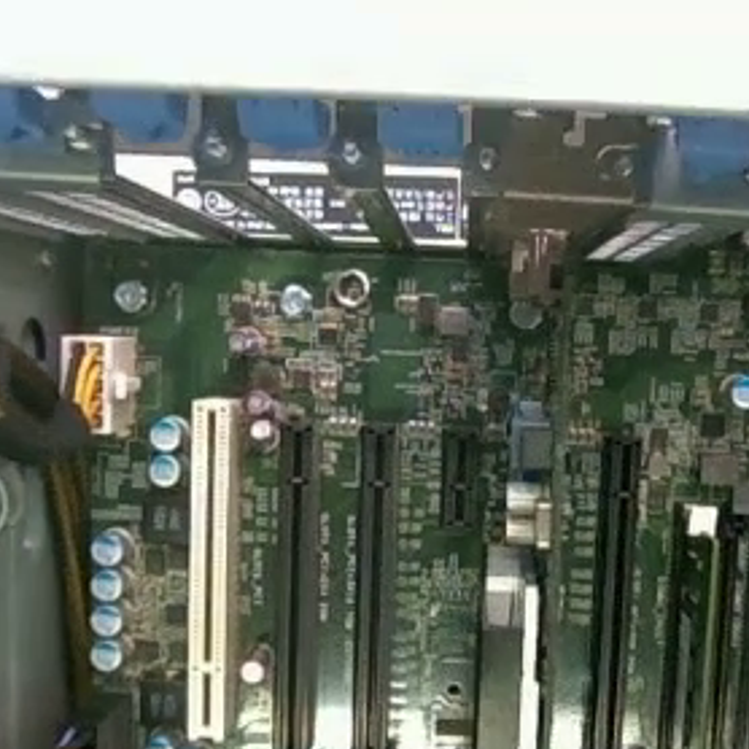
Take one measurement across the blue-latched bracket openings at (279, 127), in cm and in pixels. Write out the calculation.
True size ≈ 1.2 cm
Edge pixels: (243, 127), (330, 127)
Apparent size = 330 - 243 = 87 px
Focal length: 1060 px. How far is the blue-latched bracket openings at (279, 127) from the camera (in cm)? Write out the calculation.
Depth = focal length * true size / apparent size = 1060 * 1.2 / 87 = 14.6 cm
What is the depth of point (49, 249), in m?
0.26
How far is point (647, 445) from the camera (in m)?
0.27
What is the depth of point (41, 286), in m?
0.26
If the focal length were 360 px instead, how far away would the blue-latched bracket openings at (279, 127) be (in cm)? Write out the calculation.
Depth = focal length * true size / apparent size = 360 * 1.2 / 87 = 5.0 cm
